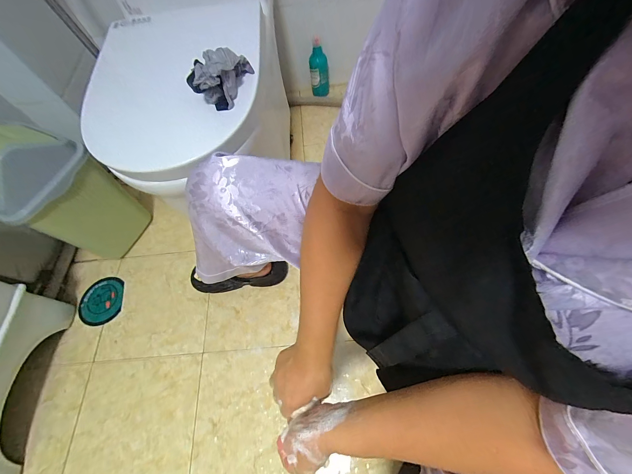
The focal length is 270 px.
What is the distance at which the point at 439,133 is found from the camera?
0.203m

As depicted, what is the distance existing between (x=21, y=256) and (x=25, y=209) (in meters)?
0.270

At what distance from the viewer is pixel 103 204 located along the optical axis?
0.748 m

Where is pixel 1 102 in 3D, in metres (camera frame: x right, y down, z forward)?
(-0.825, -0.353, 0.706)

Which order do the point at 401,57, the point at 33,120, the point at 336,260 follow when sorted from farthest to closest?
the point at 33,120
the point at 336,260
the point at 401,57

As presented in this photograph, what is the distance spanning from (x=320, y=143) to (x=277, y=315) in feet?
2.194

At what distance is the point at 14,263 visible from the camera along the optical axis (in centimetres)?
74.4

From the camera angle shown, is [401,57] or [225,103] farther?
[225,103]

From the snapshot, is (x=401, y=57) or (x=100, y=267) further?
(x=100, y=267)

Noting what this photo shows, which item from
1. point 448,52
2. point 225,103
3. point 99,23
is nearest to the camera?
point 448,52

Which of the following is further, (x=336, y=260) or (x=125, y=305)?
(x=125, y=305)

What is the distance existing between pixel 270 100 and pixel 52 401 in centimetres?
107.8

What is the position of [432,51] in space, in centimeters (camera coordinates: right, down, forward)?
(6.8, -10.9, 15.9)

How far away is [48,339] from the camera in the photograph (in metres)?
0.751

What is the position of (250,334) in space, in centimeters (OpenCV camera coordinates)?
(-18.2, 26.7, 74.1)

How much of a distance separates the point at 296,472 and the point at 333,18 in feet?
4.058

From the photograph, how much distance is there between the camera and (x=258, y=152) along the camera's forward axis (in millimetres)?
1100

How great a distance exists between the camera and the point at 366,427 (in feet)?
1.018

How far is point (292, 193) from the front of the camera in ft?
1.173

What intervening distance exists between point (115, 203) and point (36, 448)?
2.051ft

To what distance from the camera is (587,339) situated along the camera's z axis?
0.485 feet

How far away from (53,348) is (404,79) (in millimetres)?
1075

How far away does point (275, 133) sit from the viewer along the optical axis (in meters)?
1.099
